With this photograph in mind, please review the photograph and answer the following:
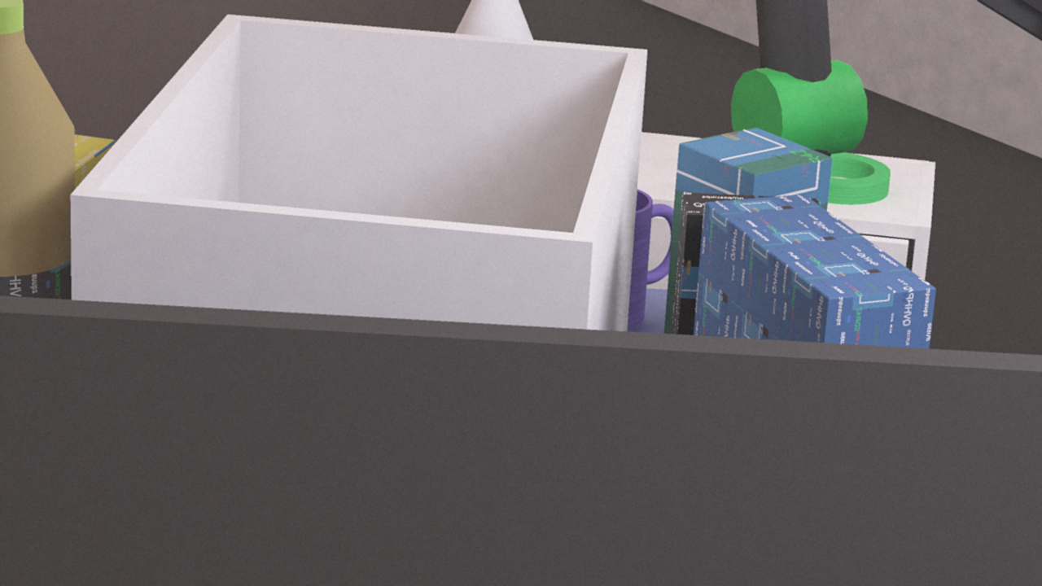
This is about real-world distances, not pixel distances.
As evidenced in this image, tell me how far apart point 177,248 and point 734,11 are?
456.7 centimetres

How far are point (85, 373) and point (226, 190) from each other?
665 millimetres

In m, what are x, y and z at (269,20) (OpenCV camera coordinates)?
(-0.178, -0.193, 1.863)

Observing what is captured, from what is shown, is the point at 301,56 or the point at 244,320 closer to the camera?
the point at 244,320

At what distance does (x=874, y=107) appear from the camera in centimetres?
553.4

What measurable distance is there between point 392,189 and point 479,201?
2.48 inches

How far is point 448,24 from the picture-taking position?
596.3cm

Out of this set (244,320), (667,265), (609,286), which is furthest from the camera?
(667,265)

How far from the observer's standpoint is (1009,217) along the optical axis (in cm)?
492.2

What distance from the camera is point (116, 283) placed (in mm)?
1517

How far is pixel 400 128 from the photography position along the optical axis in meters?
1.873

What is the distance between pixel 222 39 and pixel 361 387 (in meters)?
0.655

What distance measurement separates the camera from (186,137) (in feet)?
5.660

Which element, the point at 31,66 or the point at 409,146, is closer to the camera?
the point at 31,66

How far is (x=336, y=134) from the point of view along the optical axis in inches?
74.06

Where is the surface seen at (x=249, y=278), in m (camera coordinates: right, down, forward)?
(-0.156, -0.008, 1.506)

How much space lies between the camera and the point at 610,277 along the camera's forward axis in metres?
1.669

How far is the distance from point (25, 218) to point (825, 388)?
55.7cm

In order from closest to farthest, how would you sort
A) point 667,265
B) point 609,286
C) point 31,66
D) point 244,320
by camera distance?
point 244,320 < point 31,66 < point 609,286 < point 667,265

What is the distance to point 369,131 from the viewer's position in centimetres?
187.7

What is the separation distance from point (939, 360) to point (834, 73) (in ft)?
2.399

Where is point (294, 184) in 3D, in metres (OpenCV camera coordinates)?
(-0.164, -0.078, 1.899)

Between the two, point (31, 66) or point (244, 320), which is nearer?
point (244, 320)
